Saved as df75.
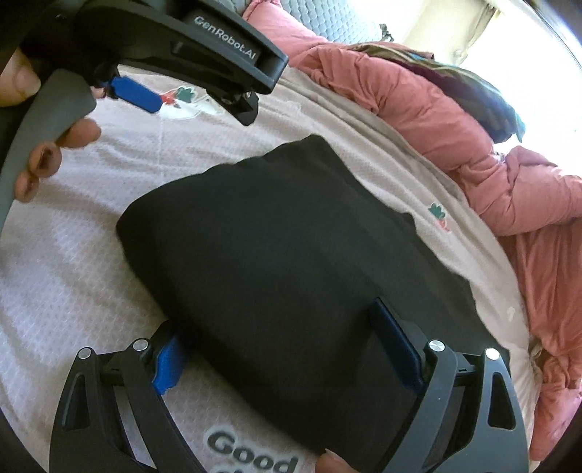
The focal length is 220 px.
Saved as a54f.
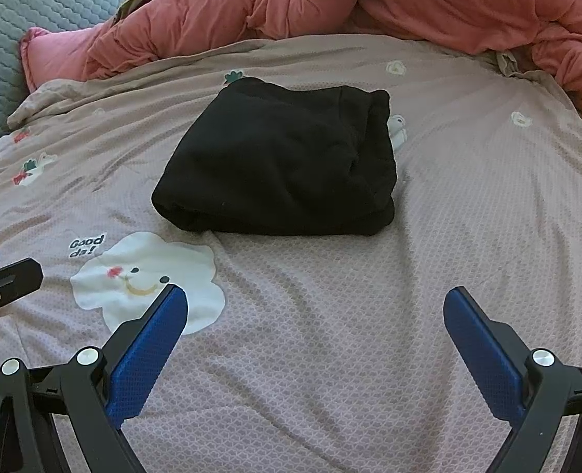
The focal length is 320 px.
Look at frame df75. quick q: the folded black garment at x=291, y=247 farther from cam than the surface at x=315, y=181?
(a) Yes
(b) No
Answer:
(b) No
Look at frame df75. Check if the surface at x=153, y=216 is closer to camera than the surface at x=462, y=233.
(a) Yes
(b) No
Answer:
(a) Yes
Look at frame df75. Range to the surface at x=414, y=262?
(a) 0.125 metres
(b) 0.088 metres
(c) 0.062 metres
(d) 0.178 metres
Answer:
(d) 0.178 metres
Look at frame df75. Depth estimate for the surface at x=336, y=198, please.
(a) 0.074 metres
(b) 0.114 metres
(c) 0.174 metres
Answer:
(c) 0.174 metres
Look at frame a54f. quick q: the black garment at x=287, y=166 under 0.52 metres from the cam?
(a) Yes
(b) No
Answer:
(a) Yes
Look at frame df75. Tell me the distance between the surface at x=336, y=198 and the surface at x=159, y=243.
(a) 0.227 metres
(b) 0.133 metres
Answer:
(b) 0.133 metres
